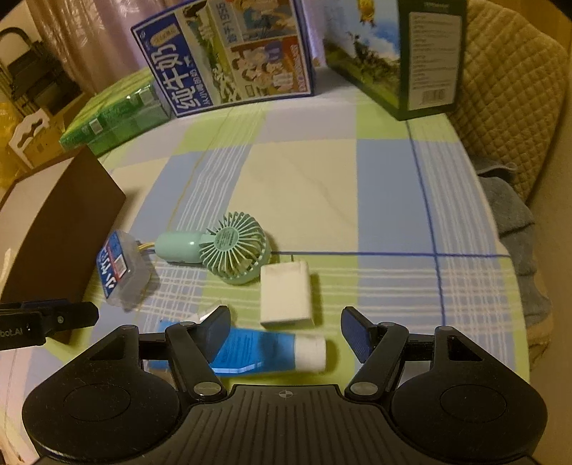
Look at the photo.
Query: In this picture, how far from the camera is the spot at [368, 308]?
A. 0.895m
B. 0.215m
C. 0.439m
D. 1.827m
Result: B
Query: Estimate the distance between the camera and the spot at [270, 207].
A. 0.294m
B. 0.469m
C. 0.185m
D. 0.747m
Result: A
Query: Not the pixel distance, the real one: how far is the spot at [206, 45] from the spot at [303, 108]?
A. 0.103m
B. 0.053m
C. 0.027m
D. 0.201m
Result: D
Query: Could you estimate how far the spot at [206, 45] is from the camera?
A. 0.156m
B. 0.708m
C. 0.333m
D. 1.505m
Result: C
